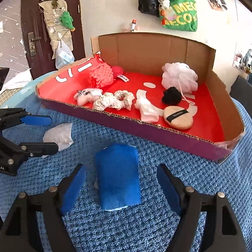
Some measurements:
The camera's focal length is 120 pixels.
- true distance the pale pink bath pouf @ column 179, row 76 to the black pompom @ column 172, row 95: 7.5 cm
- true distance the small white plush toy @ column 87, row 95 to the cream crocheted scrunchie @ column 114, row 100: 7.2 cm
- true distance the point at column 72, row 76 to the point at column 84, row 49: 138.3 cm
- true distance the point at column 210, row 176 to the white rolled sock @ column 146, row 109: 13.2 cm
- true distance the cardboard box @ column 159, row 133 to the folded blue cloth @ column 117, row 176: 6.5 cm
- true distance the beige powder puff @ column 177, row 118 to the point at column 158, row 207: 13.1 cm
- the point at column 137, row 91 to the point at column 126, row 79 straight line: 7.0 cm
